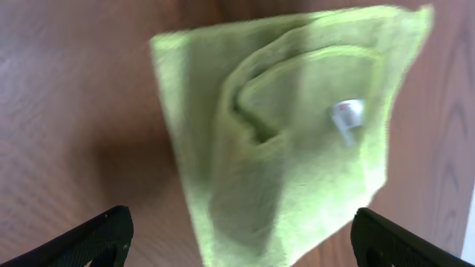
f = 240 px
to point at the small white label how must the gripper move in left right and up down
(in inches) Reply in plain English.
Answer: Adjust 2.7 inches to the right and 0.6 inches up.
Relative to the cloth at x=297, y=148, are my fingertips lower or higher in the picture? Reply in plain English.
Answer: In the picture, the fingertips appear lower than the cloth at x=297, y=148.
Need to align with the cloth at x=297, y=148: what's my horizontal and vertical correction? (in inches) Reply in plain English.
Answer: Go 1.4 inches to the right and 0.0 inches up.
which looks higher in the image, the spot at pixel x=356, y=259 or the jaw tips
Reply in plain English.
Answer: In the image, the jaw tips appear higher than the spot at pixel x=356, y=259.
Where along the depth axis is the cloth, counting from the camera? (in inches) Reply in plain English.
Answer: Roughly 5.6 inches from the viewpoint.
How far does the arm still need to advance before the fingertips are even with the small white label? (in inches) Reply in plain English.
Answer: 2.9 inches in the pointing direction.
